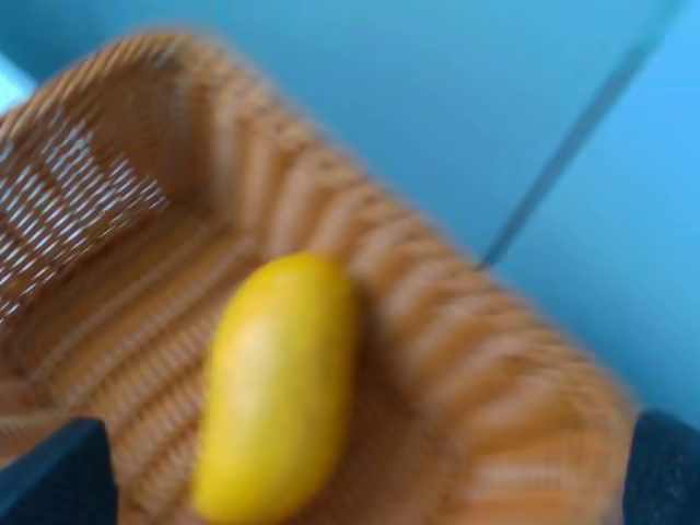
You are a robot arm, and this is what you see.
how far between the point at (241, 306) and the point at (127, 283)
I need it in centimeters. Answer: About 8.6 cm.
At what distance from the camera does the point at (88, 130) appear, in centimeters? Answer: About 31.4 cm.
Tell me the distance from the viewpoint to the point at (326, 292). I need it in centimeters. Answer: About 29.9 cm.
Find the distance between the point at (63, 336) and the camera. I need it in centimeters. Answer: About 33.4 cm.
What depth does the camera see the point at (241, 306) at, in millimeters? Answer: About 297 mm.
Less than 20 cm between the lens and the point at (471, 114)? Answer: No.
